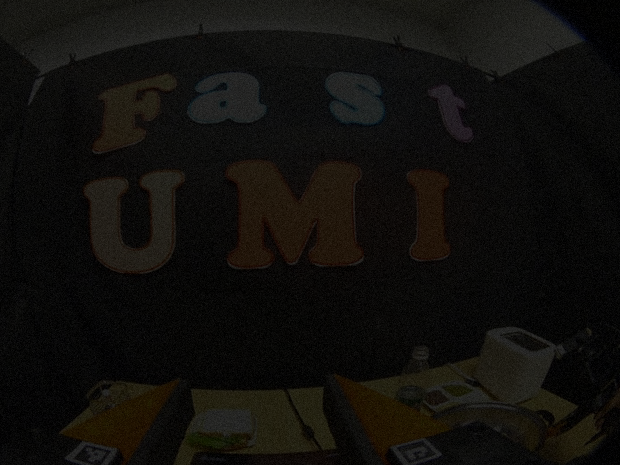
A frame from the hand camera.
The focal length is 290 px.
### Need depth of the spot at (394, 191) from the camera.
Roughly 68.5 cm from the viewpoint.

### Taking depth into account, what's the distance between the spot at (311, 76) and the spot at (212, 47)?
About 34.6 cm apart.

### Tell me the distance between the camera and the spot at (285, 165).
Depth: 64.9 cm.

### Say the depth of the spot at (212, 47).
Somewhere near 68.0 cm.

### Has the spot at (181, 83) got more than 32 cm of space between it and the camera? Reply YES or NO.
YES.

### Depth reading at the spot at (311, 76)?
That's 69.5 cm.

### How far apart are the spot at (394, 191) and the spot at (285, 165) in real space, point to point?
Just about 27.9 cm.

